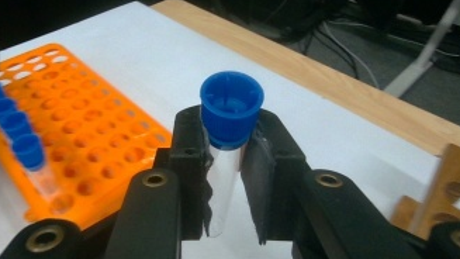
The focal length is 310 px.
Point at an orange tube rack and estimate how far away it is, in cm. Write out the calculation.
Position in the image: (79, 131)
Opposite edges: (3, 164), (125, 97)
Size in pixels = sqrt((125 - 3)^2 + (164 - 97)^2) = 139 px
Actual size: about 12.1 cm
Depth = focal length * actual size / size in pixels = 310 * 12.1 / 139 = 27.0 cm
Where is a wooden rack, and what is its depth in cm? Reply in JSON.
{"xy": [457, 194], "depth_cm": 18.8}
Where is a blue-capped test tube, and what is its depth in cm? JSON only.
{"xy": [227, 152], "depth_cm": 7.9}
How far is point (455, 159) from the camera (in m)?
0.21
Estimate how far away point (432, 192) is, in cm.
19.1
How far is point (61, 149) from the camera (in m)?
0.26
